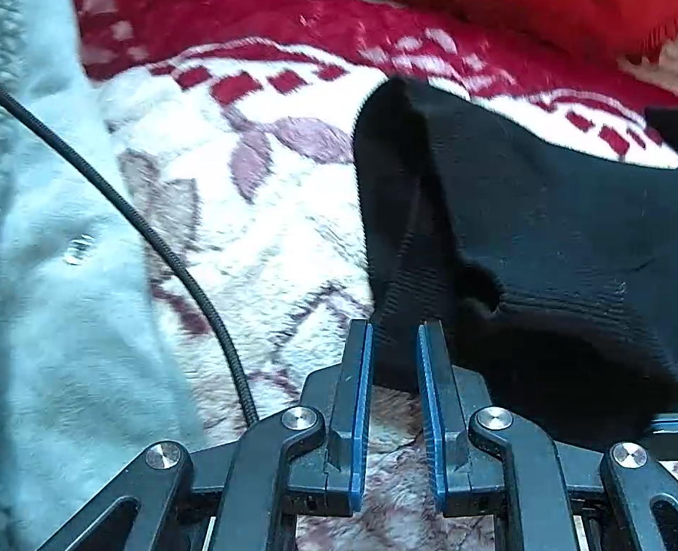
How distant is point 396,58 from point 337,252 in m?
0.149

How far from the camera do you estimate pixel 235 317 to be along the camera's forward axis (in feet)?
0.556

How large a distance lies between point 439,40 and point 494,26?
0.369 ft

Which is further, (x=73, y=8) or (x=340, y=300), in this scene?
(x=73, y=8)

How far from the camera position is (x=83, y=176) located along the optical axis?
160mm

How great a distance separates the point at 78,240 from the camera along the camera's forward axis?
0.489ft

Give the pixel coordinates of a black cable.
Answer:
(71, 157)

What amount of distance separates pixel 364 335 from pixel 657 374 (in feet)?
0.392

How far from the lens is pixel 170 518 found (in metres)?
0.062

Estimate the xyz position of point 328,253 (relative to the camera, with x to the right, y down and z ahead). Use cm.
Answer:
(-0.4, -0.9, 18.7)

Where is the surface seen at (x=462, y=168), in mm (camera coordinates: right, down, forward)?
(40, -35, 138)

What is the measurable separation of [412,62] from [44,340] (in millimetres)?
250

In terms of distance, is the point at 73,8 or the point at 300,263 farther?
the point at 73,8

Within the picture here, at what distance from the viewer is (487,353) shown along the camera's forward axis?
0.473 ft

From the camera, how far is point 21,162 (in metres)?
0.152

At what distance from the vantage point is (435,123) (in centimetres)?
14.3

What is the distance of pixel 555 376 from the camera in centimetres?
14.5

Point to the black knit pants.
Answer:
[577,230]

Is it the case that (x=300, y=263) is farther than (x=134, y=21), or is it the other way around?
(x=134, y=21)
